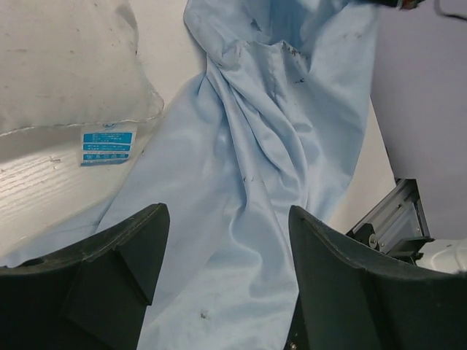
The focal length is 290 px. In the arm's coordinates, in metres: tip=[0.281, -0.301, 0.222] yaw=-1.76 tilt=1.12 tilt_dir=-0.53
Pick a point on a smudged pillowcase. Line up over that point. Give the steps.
Smudged pillowcase: at (71, 69)
Going straight down, the gripper lands at: (129, 209)
Offset right in the picture: about -0.073 m
Offset up in the picture: about 0.088 m
Picture right, in the arm's axes = (cos(yaw), sin(yaw)) = (cos(-1.76), sin(-1.76)) = (-0.188, -0.982)
Picture up, in the arm's axes = (-sin(yaw), cos(yaw)) = (0.982, -0.188)
Move = offset right * picture right + offset up * picture up = -0.073 * (-0.188, -0.982) + 0.088 * (0.982, -0.188) = (0.100, 0.055) m
Goal = tip + move = (0.281, -0.301) + (0.100, 0.055) = (0.381, -0.246) m
Length of the move = sqrt(0.100^2 + 0.055^2) = 0.114 m
Lined up already (within 0.02 m)? 0.114 >= 0.02, so no
